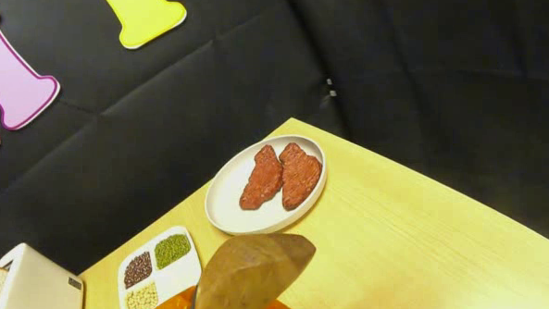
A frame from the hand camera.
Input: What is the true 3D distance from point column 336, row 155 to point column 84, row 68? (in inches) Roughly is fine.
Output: 20 in
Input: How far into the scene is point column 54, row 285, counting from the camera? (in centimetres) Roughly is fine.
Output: 36 cm
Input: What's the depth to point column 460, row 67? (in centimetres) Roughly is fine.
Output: 56 cm
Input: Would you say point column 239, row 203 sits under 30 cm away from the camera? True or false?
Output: False
